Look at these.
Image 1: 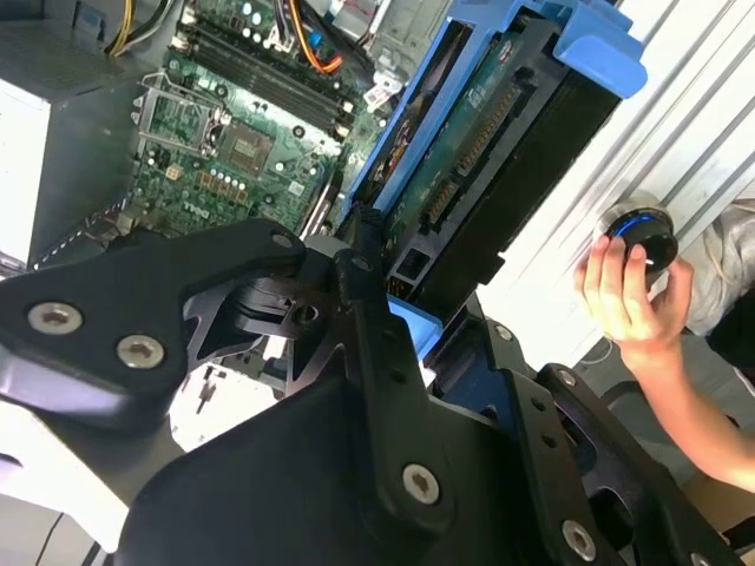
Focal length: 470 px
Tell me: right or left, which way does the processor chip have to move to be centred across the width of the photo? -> Right.
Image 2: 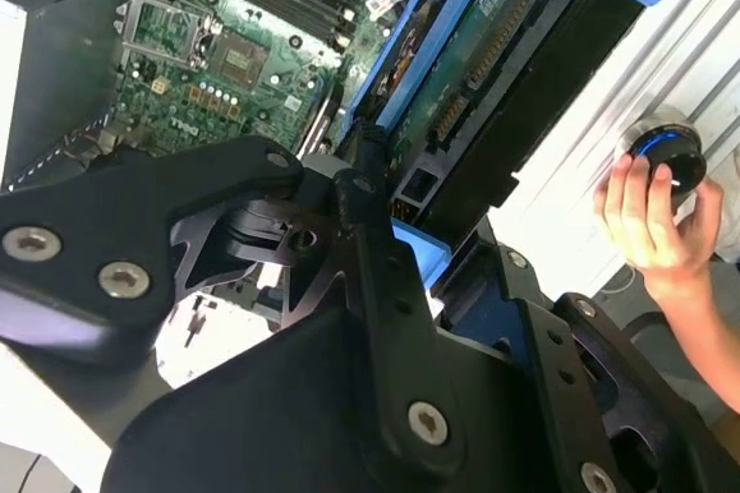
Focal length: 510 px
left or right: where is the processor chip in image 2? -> Left.
